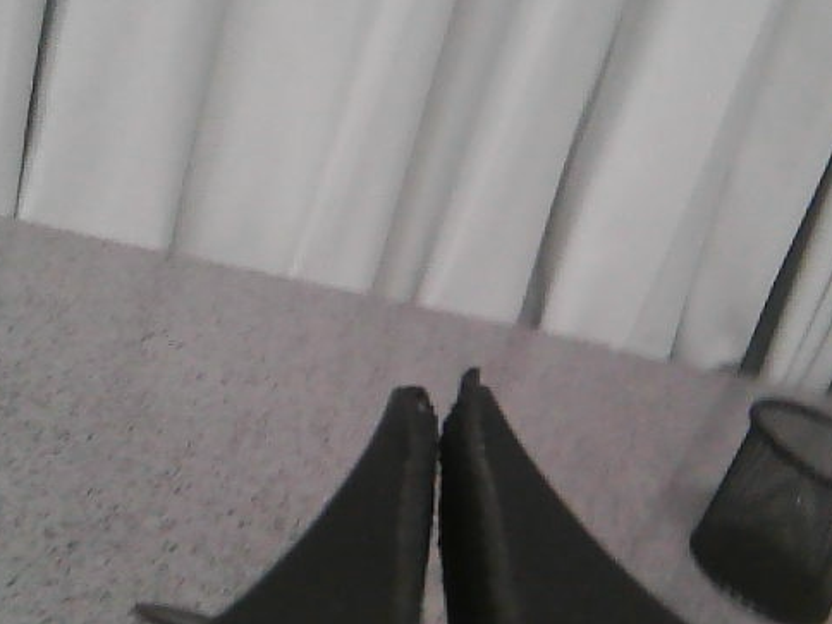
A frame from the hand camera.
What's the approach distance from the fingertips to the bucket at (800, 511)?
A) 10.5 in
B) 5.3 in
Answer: A
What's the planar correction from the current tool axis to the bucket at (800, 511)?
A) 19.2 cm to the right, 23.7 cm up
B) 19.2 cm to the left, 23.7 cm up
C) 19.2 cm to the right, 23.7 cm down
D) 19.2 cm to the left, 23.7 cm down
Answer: C
